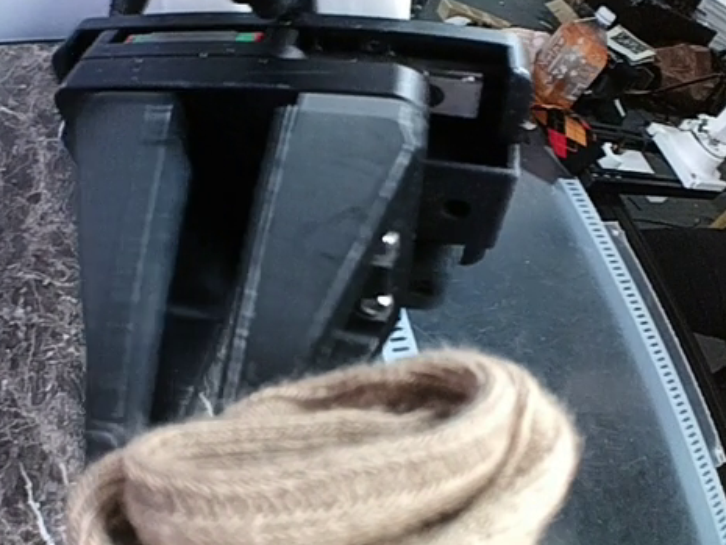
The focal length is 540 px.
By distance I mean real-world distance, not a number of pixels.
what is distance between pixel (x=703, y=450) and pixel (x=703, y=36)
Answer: approximately 3.52 meters
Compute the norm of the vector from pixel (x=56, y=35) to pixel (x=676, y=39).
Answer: approximately 3.57 meters
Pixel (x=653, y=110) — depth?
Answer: approximately 2.79 meters
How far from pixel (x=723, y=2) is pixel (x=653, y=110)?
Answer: approximately 1.57 meters
